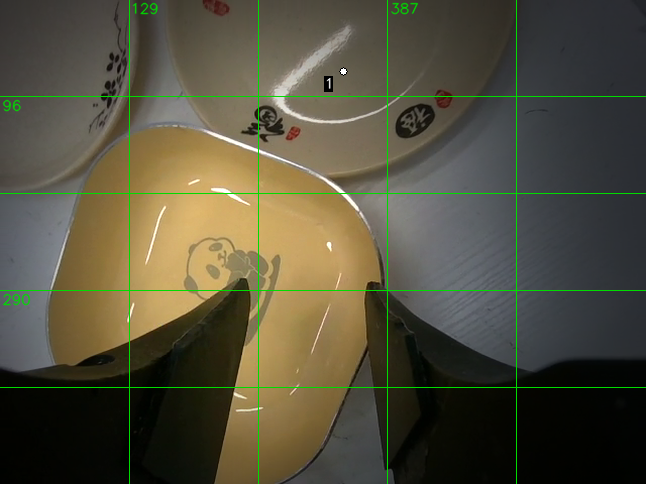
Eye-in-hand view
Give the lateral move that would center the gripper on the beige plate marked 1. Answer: Right: 15 mm.
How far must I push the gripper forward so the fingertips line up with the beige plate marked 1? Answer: Roughly 95 mm.
